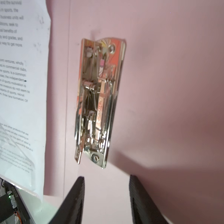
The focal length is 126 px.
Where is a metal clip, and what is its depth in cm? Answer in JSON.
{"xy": [99, 100], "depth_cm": 10.1}
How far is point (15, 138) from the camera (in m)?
0.17
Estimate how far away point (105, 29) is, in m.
0.08
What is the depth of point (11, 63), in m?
0.13
